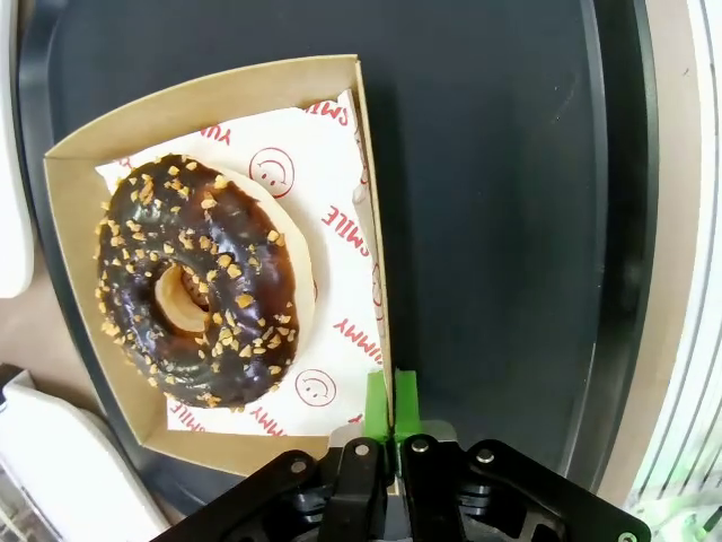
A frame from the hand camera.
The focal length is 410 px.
the black tray at pixel [496, 226] further than 8.7 cm from cam
Yes
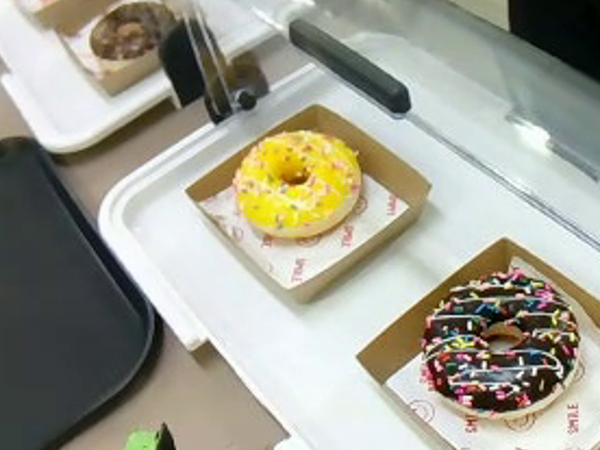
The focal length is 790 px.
the spot at [92, 103] further than 150 cm from cam
No
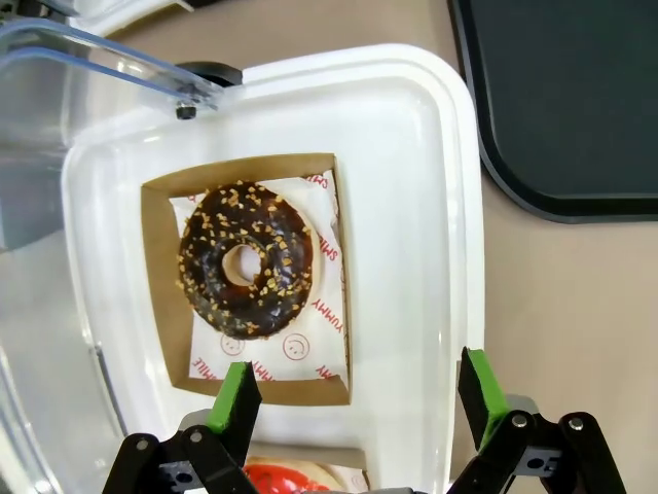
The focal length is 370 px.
the chocolate donut at pixel [289, 263] further than 9 cm from cam
Yes
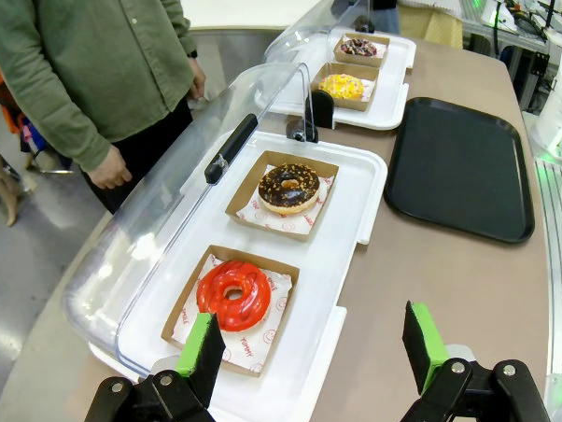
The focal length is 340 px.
the black tray at pixel [459, 167] further than 80 cm from cam
No
